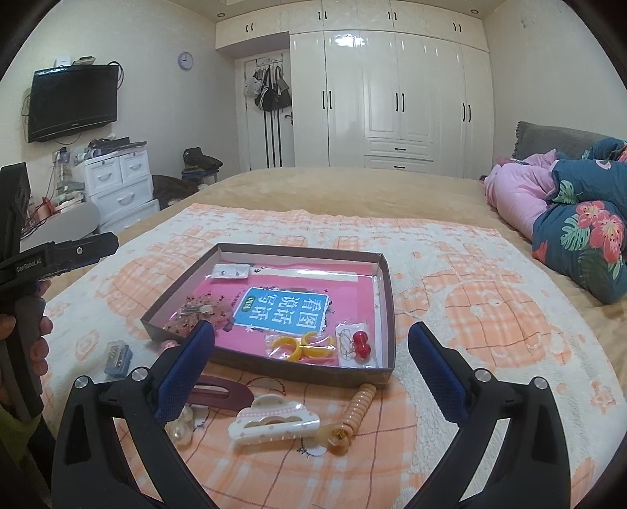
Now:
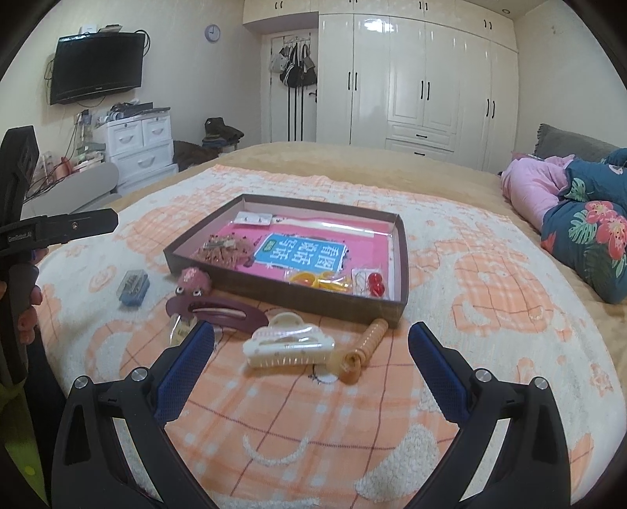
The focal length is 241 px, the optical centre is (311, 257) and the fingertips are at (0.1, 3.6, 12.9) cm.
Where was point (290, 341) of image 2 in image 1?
[275, 422]
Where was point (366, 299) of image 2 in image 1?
[351, 369]
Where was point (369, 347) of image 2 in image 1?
[356, 419]
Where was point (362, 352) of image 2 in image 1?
[349, 426]
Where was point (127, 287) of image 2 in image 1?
[110, 359]
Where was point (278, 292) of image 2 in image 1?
[259, 365]
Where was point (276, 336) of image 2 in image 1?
[260, 416]
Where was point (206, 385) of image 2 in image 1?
[199, 464]
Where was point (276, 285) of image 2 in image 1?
[256, 360]
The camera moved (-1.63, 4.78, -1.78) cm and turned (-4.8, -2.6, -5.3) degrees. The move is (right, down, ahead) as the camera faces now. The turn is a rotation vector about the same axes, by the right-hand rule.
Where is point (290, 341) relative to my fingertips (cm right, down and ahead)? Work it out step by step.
Same point in image 1: (275, 422)
Lens distortion: too large to triangulate
Depth ≈ 19.0 cm
Right of the camera ≈ -1.7 cm
Down from the camera ≈ 6.9 cm
Offset = (right, down, depth) − fingertips = (-1.7, 6.9, 19.0) − (0.1, 3.6, 12.9) = (-1.8, 3.3, 6.1) cm
Between the fingers? no
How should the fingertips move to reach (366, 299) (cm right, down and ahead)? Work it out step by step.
Same point in image 1: (351, 369)
Lens distortion: too large to triangulate
Depth ≈ 22.1 cm
Right of the camera ≈ 5.3 cm
Down from the camera ≈ 4.0 cm
Offset = (right, down, depth) − fingertips = (5.3, 4.0, 22.1) − (0.1, 3.6, 12.9) = (5.2, 0.4, 9.2) cm
Between the fingers? no
